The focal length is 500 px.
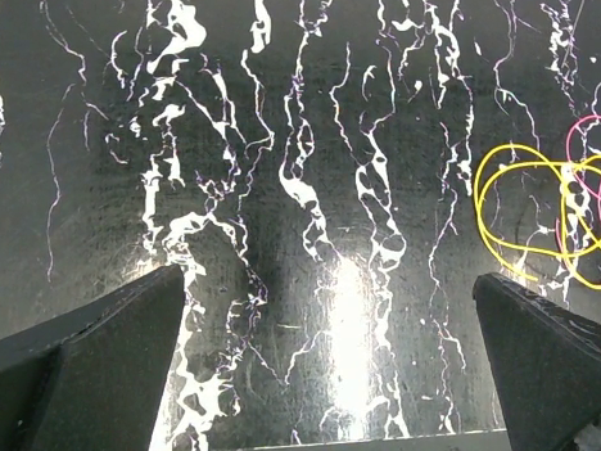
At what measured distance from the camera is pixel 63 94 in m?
0.344

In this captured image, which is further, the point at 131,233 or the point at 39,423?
the point at 131,233

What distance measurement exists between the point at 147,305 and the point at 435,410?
29.0 cm

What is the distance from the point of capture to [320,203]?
0.357m

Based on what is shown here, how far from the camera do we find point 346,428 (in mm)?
347

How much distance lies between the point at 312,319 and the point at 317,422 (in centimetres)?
7.0

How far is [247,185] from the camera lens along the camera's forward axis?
35.2 centimetres

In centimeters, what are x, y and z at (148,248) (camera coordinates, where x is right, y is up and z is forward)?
(-10.1, -1.5, 34.2)

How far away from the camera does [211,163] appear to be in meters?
0.351

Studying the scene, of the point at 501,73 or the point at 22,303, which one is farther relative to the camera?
the point at 501,73

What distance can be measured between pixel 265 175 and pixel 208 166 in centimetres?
3.9

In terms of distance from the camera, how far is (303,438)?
1.126 ft

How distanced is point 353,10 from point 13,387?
0.358m

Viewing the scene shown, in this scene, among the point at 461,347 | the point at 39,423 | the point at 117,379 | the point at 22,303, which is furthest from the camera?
the point at 461,347

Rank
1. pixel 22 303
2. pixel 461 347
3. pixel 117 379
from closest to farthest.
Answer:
pixel 117 379 → pixel 22 303 → pixel 461 347

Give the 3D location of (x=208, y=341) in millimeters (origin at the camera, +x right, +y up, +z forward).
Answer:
(-61, -77, 342)

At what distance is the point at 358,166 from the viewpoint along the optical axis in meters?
0.362

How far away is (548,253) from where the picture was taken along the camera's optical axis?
0.372m

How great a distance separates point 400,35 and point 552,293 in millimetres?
230

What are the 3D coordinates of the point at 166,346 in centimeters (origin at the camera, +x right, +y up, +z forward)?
(-3.6, -3.2, 13.7)

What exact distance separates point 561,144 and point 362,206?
171mm

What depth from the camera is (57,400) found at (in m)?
0.086
